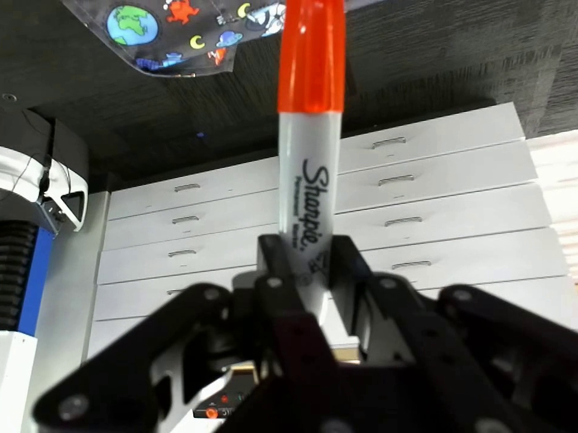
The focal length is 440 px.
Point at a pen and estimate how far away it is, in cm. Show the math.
Position in the image: (310, 80)
Edge pixels: (278, 158), (337, 160)
Span in the image = sqrt((337 - 278)^2 + (160 - 158)^2) = 59 px
Physical span ≈ 2.0 cm
Depth = focal length * physical span / span in the image = 440 * 2.0 / 59 = 14.9 cm
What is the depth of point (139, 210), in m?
2.139
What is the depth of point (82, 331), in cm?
194.2
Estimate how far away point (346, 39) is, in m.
1.348
